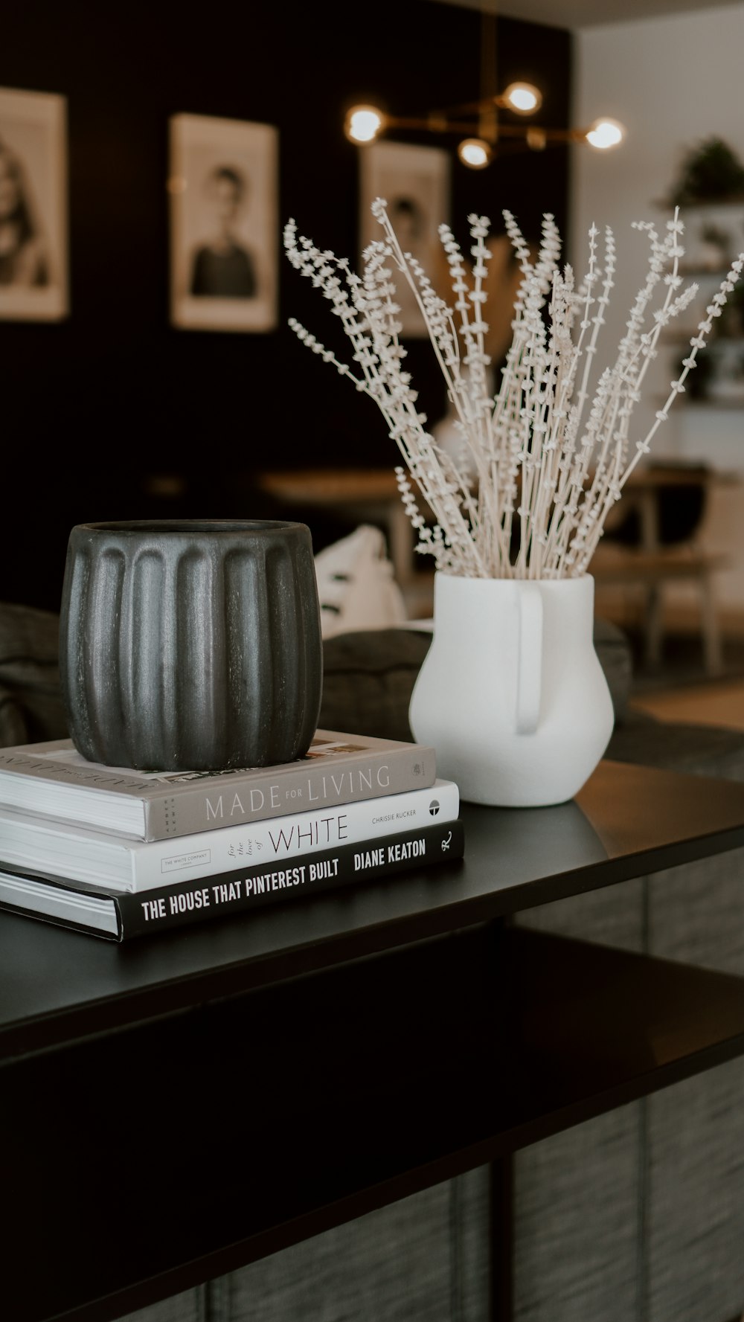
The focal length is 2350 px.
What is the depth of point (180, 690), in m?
1.677
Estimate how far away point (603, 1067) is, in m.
1.912
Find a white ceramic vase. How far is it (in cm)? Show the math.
Pixel: (514, 689)
Endpoints: (507, 580), (522, 806)
Apparent size = sqrt((522 - 507)^2 + (806 - 580)^2) = 226 px
Real size: about 18.6 cm
Depth = focal length * real size / apparent size = 2350 * 18.6 / 226 = 193.4 cm
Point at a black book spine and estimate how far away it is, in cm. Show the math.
Pixel: (287, 879)
Endpoints: (120, 919), (464, 837)
Apparent size = sqrt((464 - 120)^2 + (919 - 837)^2) = 354 px
Real size: about 25.0 cm
Depth = focal length * real size / apparent size = 2350 * 25.0 / 354 = 166.0 cm
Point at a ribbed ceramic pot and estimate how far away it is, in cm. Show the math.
Pixel: (192, 644)
Endpoints: (59, 636), (321, 649)
Apparent size = sqrt((321 - 59)^2 + (649 - 636)^2) = 262 px
Real size: about 18.9 cm
Depth = focal length * real size / apparent size = 2350 * 18.9 / 262 = 169.5 cm
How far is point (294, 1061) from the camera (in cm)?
193.9
